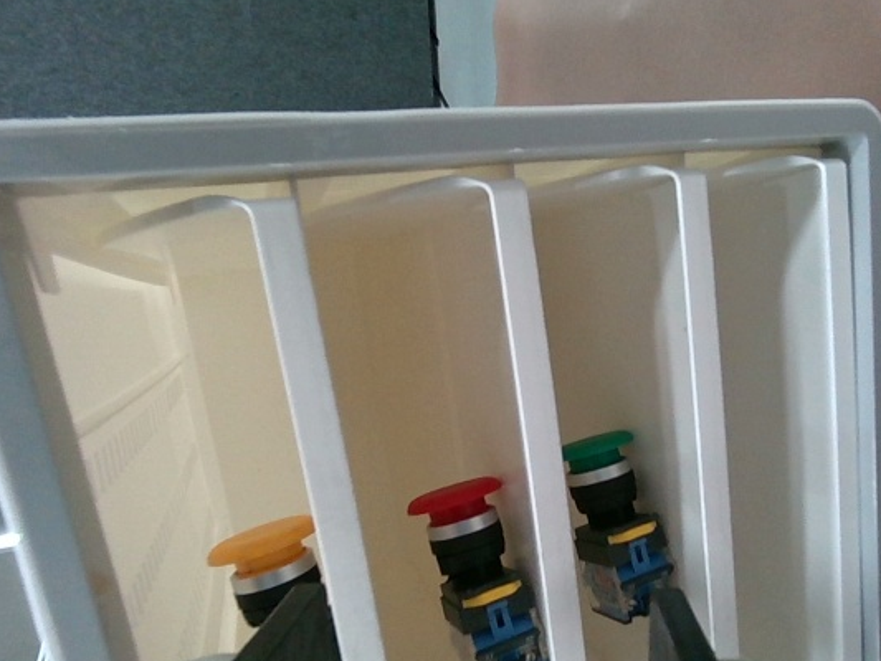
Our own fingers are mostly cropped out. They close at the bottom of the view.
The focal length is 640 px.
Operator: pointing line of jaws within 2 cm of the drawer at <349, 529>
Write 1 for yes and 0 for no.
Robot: 0
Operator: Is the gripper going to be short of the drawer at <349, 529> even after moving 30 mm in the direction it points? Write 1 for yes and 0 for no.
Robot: 0
